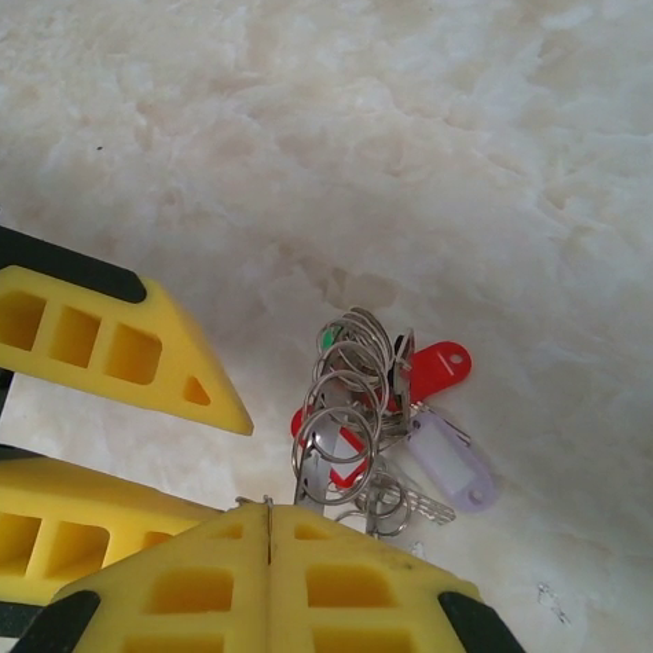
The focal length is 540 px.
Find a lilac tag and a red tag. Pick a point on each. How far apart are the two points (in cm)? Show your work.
Lilac tag: at (454, 468), depth: about 24.3 cm
Red tag: at (440, 364), depth: about 25.4 cm
Offset across the image: about 4.6 cm
Depth offset = 25.4 - 24.3 = 1.1 cm
Distance = sqrt(offset across the image^2 + depth offset^2) = sqrt(4.6^2 + 1.1^2) = 4.7 cm
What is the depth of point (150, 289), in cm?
11.1
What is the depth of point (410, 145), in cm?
31.3
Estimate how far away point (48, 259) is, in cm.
10.6
